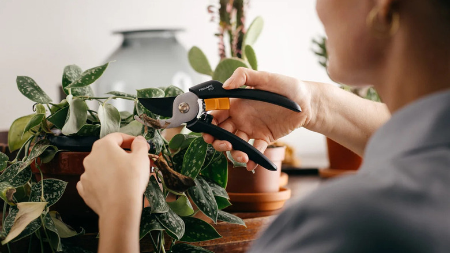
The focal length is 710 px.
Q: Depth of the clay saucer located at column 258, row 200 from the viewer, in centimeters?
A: 105.0
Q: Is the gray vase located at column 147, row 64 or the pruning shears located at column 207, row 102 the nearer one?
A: pruning shears
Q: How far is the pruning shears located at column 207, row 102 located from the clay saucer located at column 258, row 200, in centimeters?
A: 21.2
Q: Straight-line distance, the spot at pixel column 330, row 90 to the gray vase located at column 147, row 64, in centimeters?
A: 53.0
